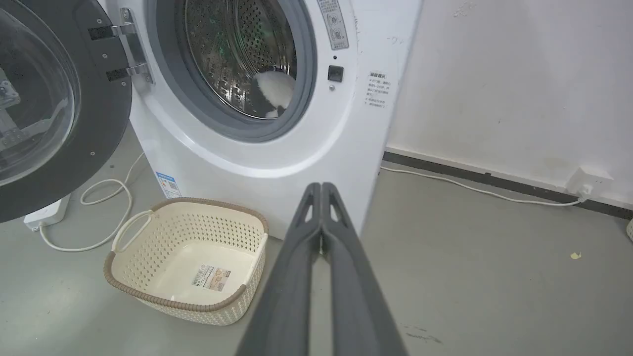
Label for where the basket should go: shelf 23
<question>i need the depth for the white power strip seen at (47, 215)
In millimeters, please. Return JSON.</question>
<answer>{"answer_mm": 693}</answer>
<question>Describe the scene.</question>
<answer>A white front-loading washing machine stands against a pale wall with its round door swung open and something white inside the drum. A cream basket with a brown rim sits on the grey floor in front of it. White cables run along the floor, and dark gripper fingers reach in from the bottom of the view.</answer>
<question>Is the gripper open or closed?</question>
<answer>The gripper appears closed, with its fingertips together.</answer>
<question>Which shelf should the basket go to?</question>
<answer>Shelf 23</answer>
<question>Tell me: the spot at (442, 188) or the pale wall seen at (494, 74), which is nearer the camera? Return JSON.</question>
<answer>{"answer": "pale wall seen at (494, 74)"}</answer>
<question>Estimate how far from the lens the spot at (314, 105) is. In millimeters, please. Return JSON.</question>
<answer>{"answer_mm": 407}</answer>
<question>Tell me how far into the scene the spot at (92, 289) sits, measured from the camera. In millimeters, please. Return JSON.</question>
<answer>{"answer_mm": 565}</answer>
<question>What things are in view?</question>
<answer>A front-loading washing machine, a plastic basket, white cables, a power strip, a wall socket and the gripper are in view.</answer>
